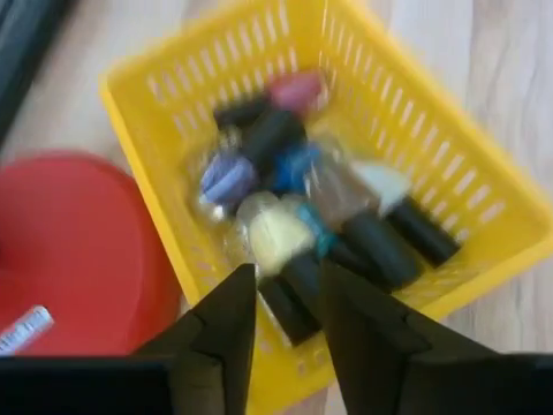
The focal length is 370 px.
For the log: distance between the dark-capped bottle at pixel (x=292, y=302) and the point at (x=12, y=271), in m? Around 0.136 metres.
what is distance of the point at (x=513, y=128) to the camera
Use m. I'd estimate 0.189 metres.
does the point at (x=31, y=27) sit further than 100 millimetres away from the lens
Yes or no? Yes
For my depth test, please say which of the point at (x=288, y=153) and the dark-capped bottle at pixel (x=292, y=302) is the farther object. I'd go with the point at (x=288, y=153).
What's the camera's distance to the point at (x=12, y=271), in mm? 172 millimetres from the camera.
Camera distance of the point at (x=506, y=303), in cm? Looks like 16.2 centimetres.
